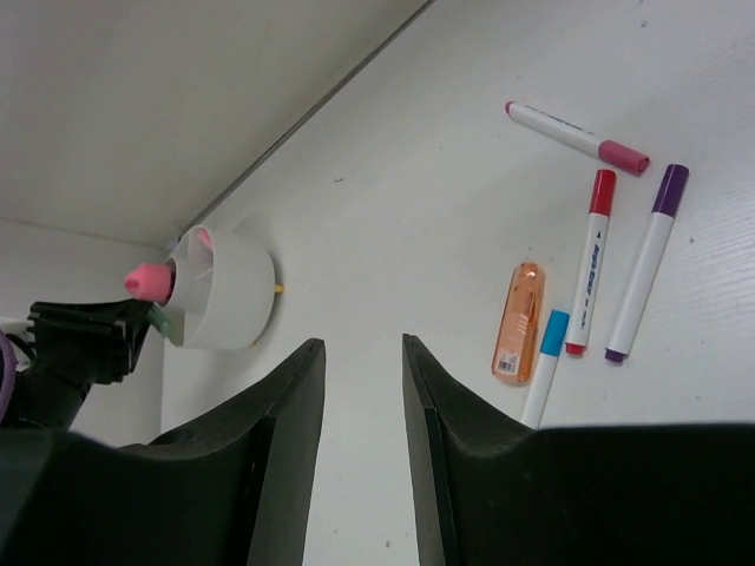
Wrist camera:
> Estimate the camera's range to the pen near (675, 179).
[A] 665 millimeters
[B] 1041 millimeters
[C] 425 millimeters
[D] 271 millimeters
[D] 271 millimeters
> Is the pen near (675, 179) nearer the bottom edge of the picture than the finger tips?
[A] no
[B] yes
[A] no
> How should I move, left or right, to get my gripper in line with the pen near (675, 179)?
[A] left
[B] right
[B] right
